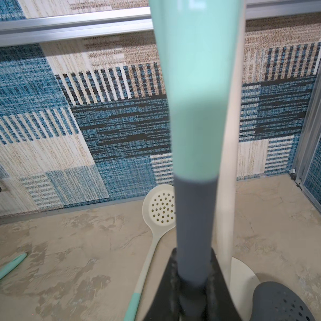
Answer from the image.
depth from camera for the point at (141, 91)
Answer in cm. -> Its depth is about 40.1 centimeters.
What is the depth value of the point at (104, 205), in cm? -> Close to 54.2 centimeters.
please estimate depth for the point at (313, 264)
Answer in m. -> I'd say 0.293 meters.
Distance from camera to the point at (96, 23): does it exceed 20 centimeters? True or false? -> True
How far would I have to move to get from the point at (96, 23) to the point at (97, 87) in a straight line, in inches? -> approx 4.5 inches
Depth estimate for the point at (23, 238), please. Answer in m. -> Its depth is about 0.505 meters.
